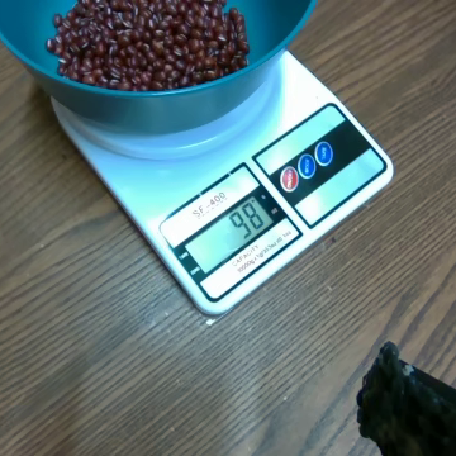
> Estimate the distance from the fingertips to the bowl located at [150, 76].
7.2in
